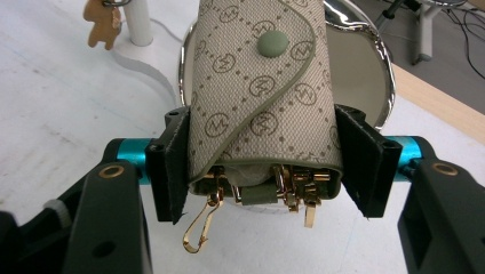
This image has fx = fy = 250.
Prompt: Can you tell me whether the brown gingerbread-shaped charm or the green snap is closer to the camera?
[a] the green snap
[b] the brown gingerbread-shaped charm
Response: a

